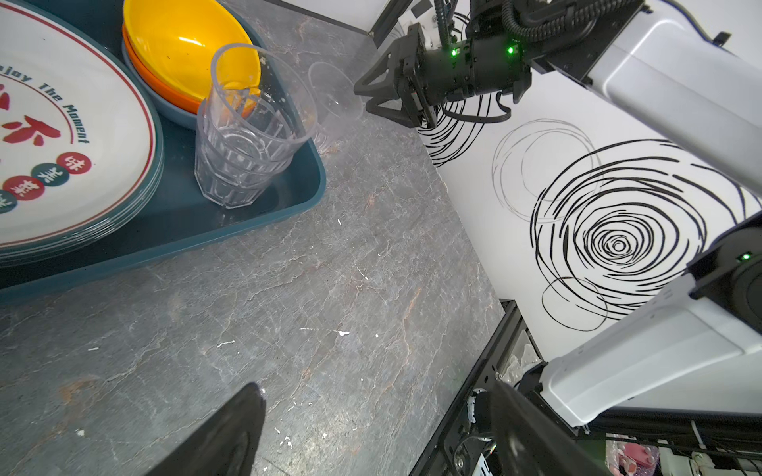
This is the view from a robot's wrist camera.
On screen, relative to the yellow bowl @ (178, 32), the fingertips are lower.
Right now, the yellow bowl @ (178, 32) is 37 cm from the gripper tips.
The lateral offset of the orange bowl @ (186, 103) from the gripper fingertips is 18 cm to the left.
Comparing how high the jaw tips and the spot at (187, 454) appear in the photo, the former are higher.
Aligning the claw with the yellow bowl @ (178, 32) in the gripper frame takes 20 cm to the left and 15 cm up.
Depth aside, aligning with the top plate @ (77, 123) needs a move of 25 cm to the left and 7 cm up.
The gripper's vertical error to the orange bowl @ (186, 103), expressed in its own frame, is 8 cm up.
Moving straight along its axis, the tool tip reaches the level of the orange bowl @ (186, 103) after 22 cm.
